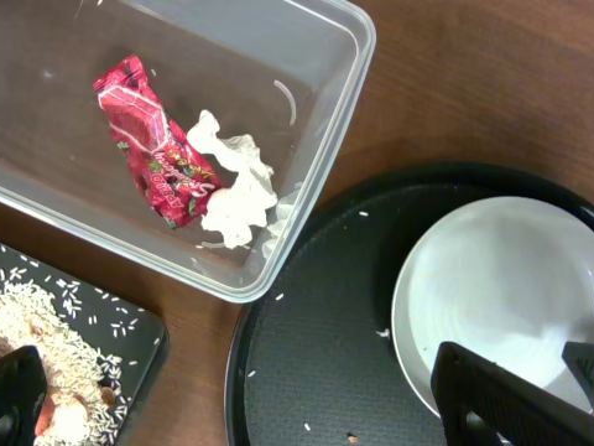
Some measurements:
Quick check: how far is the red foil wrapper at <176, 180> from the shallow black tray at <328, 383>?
0.200 m.
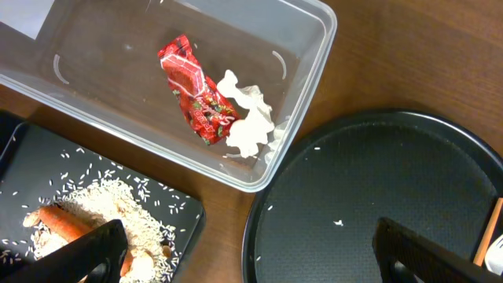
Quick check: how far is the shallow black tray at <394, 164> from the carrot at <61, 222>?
0.407 m.
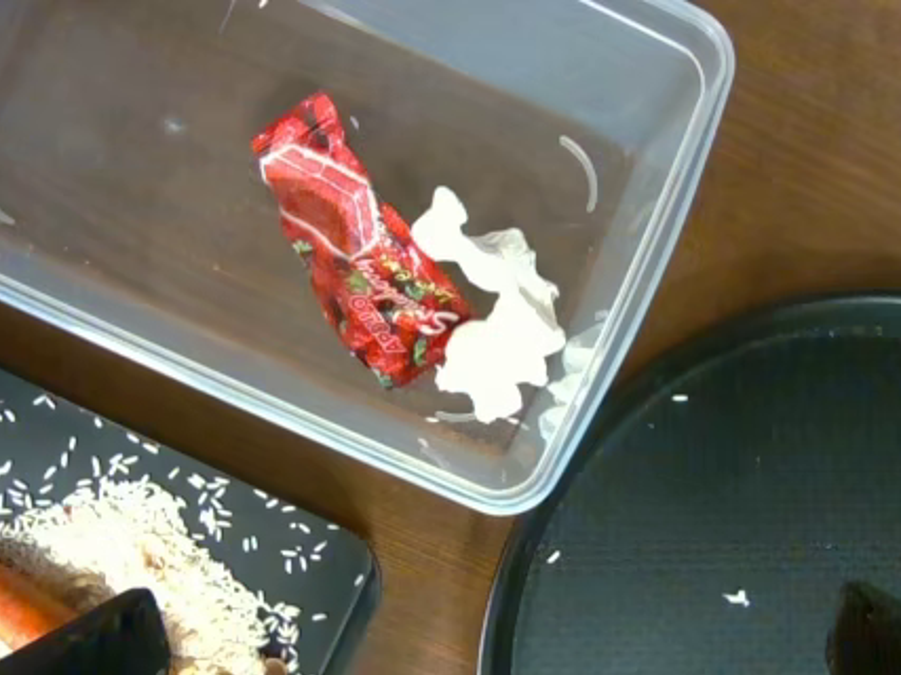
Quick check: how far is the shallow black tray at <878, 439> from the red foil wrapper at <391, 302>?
0.239 m.
